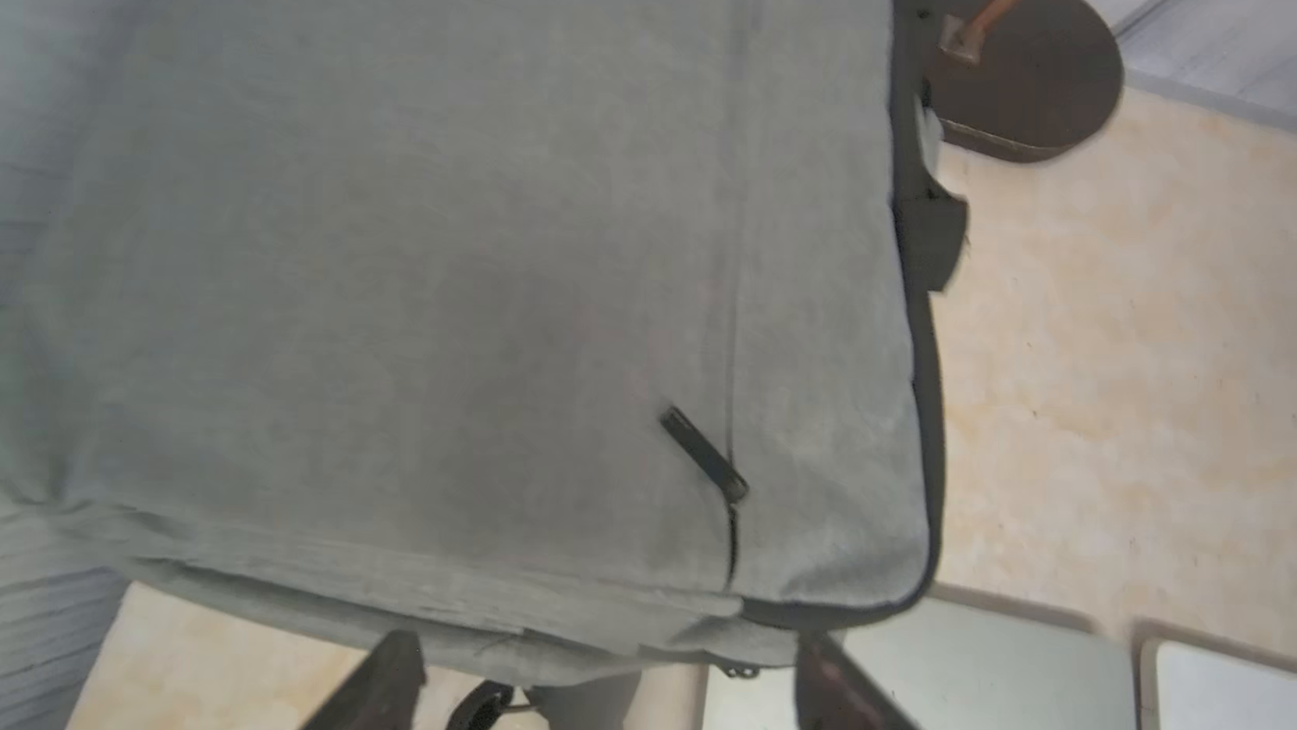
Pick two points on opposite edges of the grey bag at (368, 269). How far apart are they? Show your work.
Actual size: about 32.2 cm
Edges: (33, 269), (950, 269)
Size in the image = 950 - 33 = 917 px
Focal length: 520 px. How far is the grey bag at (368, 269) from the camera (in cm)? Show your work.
Depth = focal length * actual size / size in the image = 520 * 32.2 / 917 = 18.3 cm
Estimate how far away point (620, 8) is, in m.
0.22
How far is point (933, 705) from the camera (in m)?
0.24
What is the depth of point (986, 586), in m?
0.27
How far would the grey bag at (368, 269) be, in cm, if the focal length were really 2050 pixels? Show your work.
Depth = focal length * actual size / size in the image = 2050 * 32.2 / 917 = 72.0 cm
